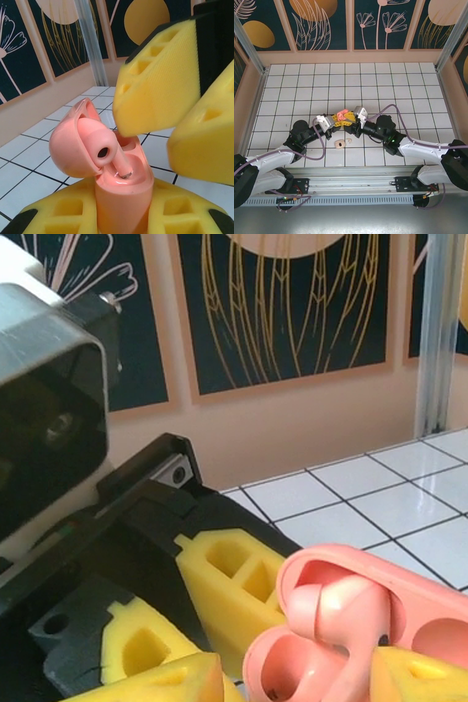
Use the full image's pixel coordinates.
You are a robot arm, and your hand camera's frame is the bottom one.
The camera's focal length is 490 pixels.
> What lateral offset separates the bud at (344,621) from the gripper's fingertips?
Best guess: 1.0 cm to the right.
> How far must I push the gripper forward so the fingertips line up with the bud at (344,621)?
Still 1.0 cm.
